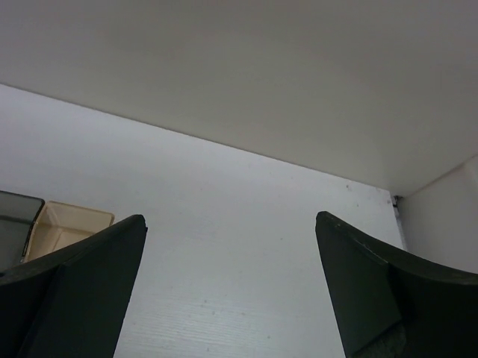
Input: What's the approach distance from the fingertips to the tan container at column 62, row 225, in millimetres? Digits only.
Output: 127
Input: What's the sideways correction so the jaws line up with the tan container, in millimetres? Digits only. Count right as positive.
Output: -234
